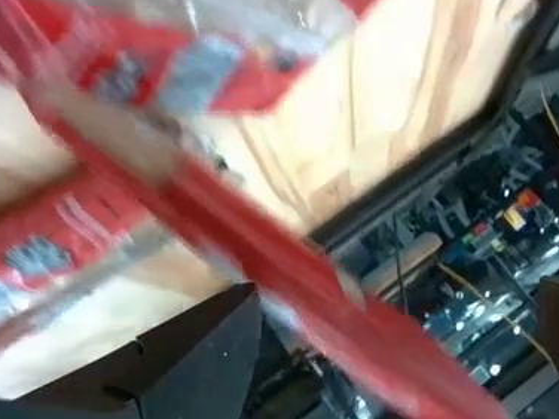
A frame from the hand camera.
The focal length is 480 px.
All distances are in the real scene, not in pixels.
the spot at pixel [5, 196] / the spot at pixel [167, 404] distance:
16 cm.
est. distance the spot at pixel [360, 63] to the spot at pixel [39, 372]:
34 cm.
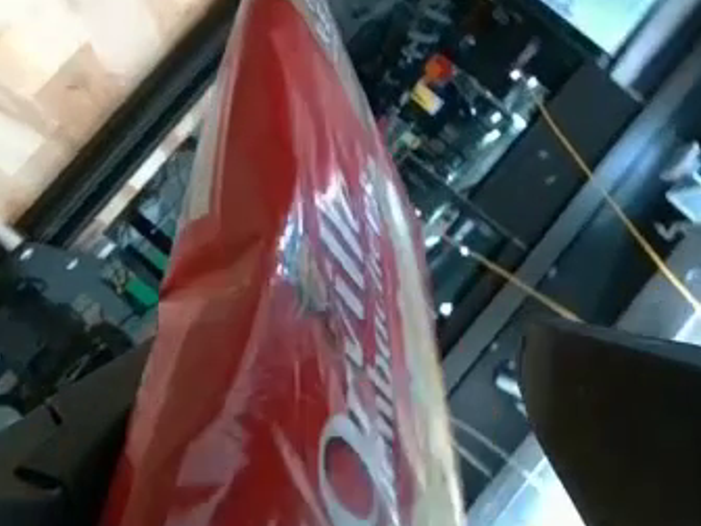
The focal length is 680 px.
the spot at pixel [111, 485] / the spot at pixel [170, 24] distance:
45 cm.
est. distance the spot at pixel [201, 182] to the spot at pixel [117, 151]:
45 cm.
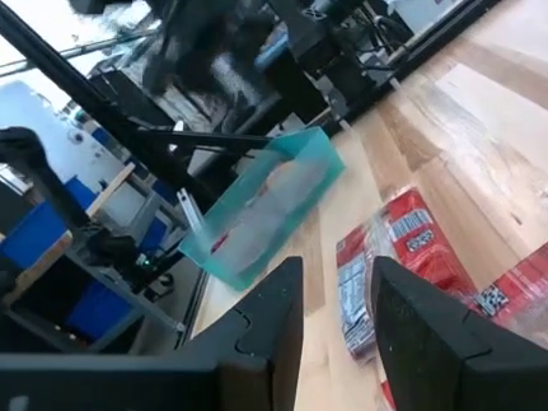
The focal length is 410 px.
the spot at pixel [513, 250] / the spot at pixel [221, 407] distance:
30 cm.
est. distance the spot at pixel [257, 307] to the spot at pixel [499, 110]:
43 cm.
